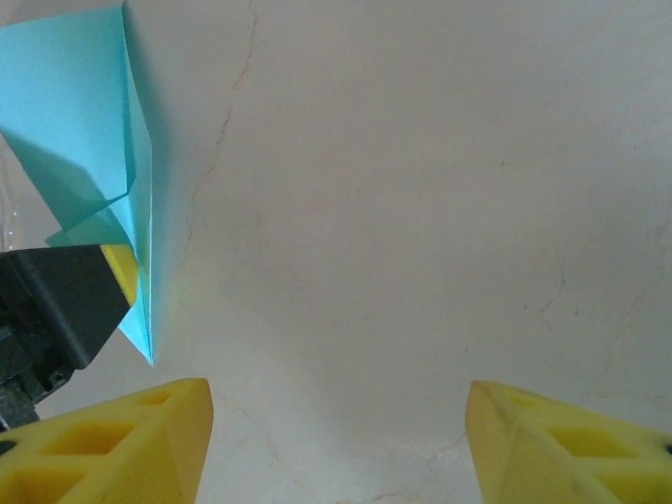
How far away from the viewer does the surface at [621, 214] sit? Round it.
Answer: 11 centimeters
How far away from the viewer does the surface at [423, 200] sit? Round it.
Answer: 15 centimeters
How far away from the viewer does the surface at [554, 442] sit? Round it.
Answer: 6 centimeters
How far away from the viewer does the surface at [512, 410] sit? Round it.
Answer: 7 centimeters
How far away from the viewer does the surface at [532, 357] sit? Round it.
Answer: 13 centimeters
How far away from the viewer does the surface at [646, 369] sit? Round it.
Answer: 11 centimeters
